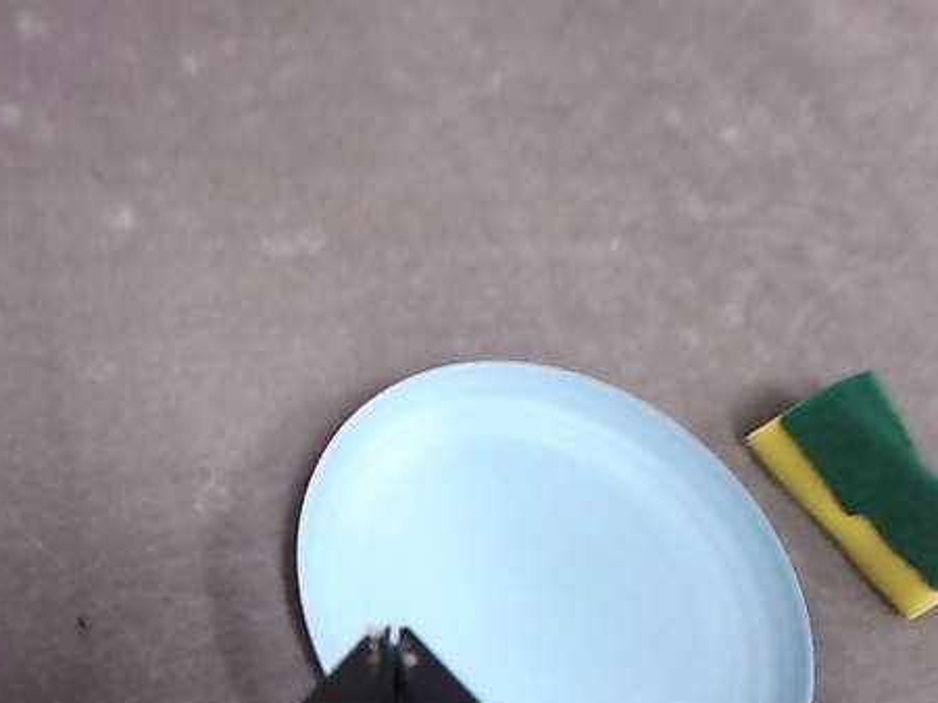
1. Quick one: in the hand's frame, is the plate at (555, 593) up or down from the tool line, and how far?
The gripper should go 10.7 cm down.
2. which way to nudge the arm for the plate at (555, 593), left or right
Right for the plate at (555, 593).
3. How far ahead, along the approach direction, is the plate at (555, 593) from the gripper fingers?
Roughly 22.1 cm.
